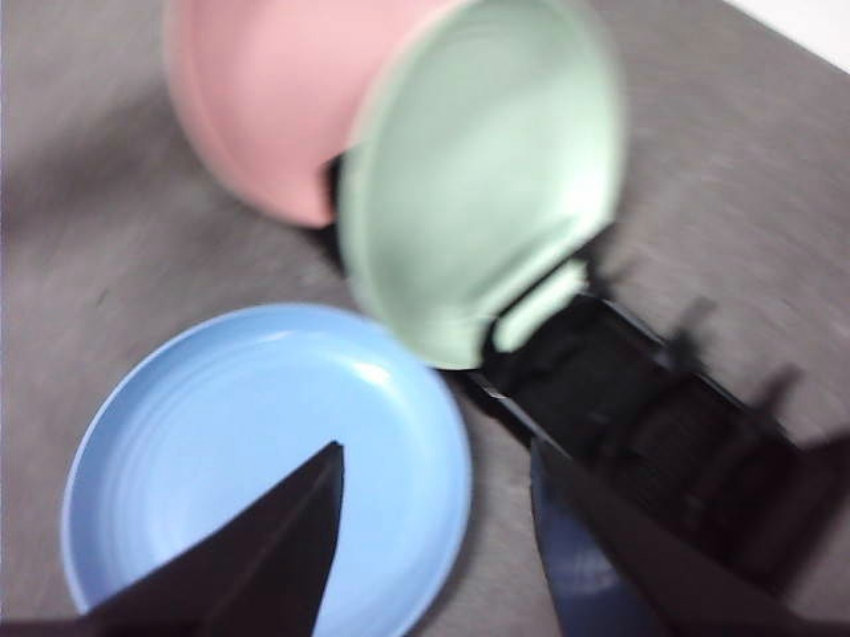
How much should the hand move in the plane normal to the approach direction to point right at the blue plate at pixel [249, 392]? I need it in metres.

Left 0.11 metres / down 0.09 metres.

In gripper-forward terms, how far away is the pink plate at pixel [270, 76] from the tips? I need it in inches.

Around 11 inches.

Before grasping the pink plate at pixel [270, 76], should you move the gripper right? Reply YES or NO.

NO.

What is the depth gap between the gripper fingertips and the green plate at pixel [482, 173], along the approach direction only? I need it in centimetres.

Around 24 centimetres.

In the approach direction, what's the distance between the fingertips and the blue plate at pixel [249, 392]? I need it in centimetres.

Around 20 centimetres.

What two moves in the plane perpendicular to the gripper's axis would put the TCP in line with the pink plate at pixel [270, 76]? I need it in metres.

Left 0.10 metres / up 0.08 metres.

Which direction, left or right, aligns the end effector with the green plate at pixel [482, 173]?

Right.

